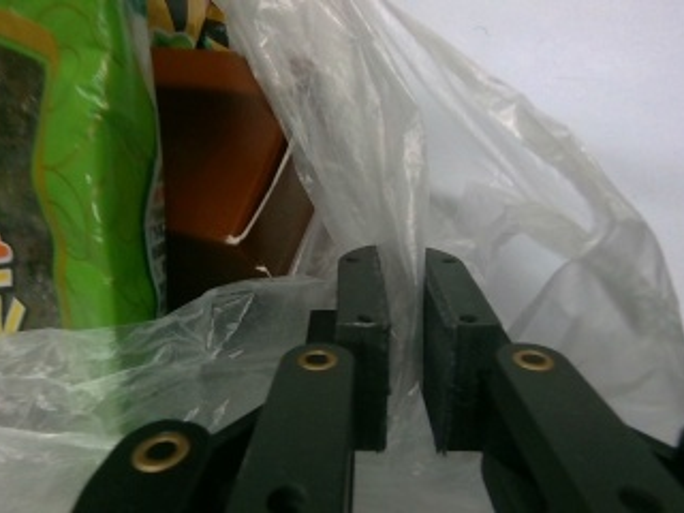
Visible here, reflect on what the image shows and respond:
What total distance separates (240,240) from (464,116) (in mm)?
107

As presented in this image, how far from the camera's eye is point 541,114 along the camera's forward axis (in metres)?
0.15

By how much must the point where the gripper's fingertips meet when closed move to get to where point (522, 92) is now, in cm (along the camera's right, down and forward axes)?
(5.1, -6.6, 4.8)

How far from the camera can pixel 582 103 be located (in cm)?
15.3

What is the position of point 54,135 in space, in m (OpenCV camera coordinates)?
(-0.045, -0.019, 0.074)

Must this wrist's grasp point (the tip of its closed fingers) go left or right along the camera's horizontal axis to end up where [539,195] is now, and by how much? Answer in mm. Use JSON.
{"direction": "right", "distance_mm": 49}

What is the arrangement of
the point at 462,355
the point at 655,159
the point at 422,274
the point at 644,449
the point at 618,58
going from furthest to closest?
the point at 618,58
the point at 655,159
the point at 422,274
the point at 462,355
the point at 644,449

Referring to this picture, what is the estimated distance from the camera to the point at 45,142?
75 millimetres

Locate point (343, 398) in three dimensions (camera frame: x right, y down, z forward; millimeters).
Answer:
(0, 18, 60)

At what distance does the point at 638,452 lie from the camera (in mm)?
51

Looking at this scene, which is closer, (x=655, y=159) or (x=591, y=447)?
(x=591, y=447)

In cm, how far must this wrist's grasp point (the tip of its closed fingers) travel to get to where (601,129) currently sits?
9.4

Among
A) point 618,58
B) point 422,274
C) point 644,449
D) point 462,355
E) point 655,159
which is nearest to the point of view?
point 644,449

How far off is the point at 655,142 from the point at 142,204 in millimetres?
149

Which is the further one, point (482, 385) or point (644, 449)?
point (482, 385)

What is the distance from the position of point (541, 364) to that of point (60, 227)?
0.08m

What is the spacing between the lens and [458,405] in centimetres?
7.5

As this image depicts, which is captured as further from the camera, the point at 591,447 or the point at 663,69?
the point at 663,69

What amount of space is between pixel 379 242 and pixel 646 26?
0.15m

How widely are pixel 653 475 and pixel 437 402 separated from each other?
3.6 cm

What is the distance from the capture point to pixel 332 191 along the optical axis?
0.362 feet

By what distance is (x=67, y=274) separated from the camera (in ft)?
0.26

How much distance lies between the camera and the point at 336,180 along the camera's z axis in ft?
0.36

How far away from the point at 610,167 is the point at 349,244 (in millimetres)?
88

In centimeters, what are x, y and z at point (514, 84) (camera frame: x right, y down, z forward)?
(6.1, -6.1, 16.2)

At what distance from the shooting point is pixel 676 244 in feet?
0.41

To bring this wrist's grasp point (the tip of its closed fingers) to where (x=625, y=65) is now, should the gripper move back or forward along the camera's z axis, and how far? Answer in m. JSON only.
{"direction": "forward", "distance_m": 0.047}
